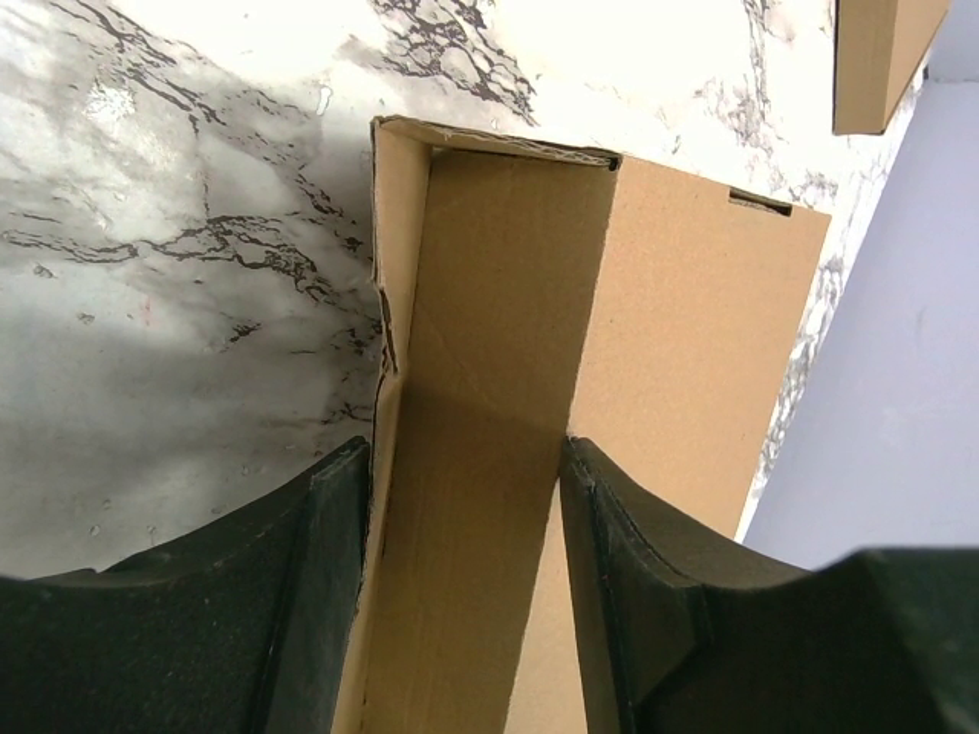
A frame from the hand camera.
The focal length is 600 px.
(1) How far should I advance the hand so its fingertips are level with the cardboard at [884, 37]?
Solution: approx. 30.6 cm
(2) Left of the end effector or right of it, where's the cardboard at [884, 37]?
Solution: right
